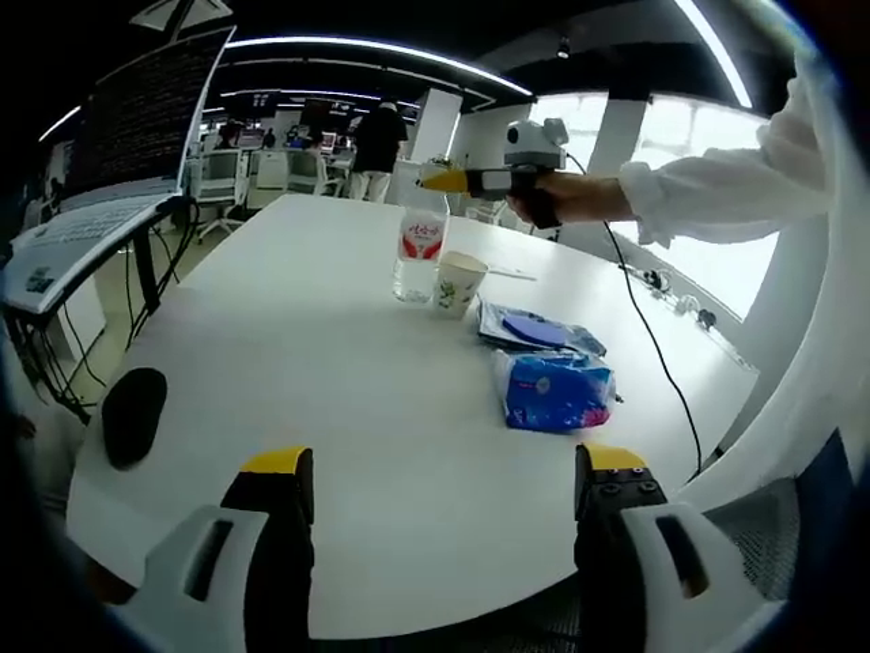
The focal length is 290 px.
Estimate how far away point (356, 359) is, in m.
0.298
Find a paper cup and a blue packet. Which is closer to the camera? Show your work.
Paper cup: pixel (460, 271), depth ≈ 37.9 cm
Blue packet: pixel (553, 391), depth ≈ 29.4 cm
Depths: 29.4 < 37.9
Closer: blue packet
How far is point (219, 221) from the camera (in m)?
2.179
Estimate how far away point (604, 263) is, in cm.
136.3
